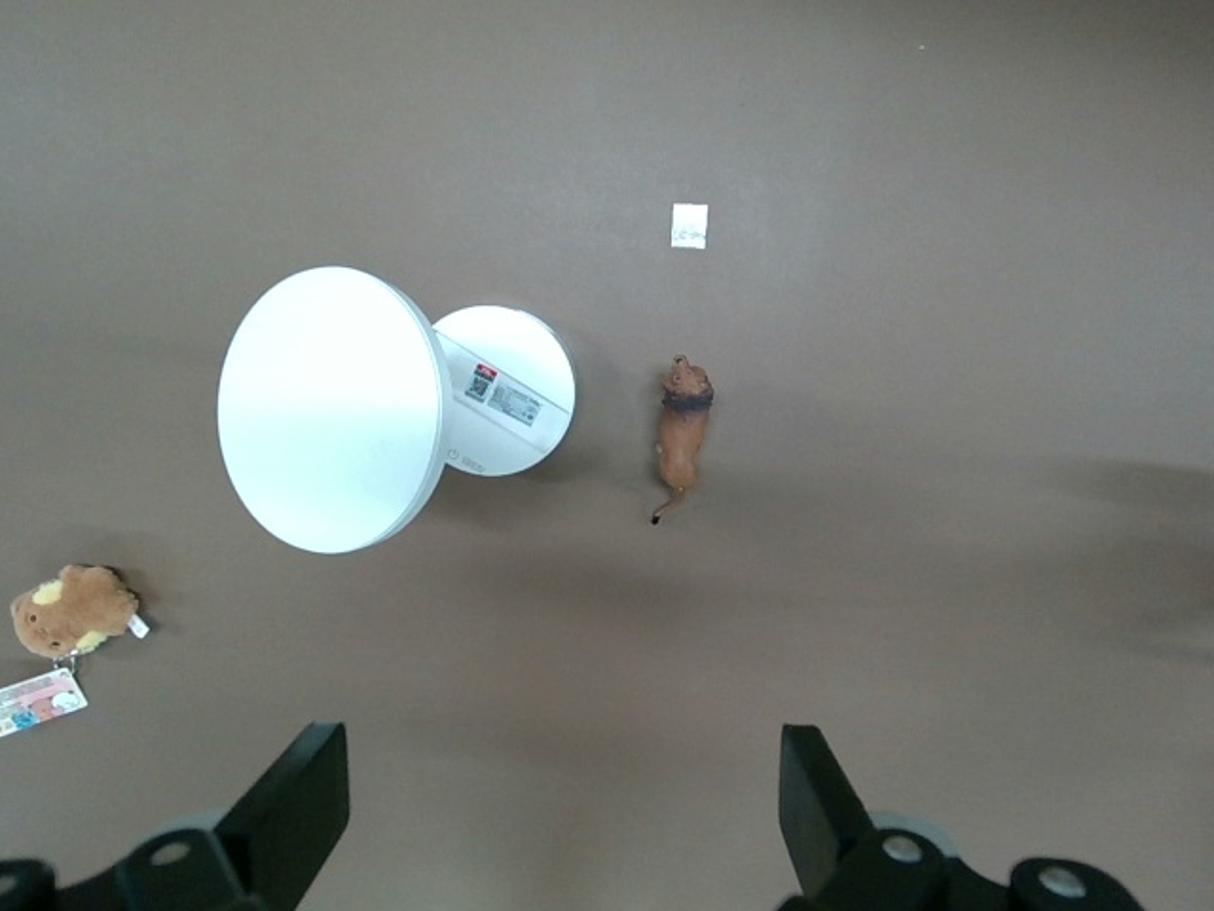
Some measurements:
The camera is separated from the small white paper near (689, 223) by 51 centimeters.
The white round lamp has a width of 10 centimeters.
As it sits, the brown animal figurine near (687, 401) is 7 centimeters tall.
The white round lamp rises 26 centimeters from the tabletop.
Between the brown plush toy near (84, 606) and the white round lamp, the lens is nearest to the white round lamp.
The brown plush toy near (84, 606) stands 4 centimeters high.
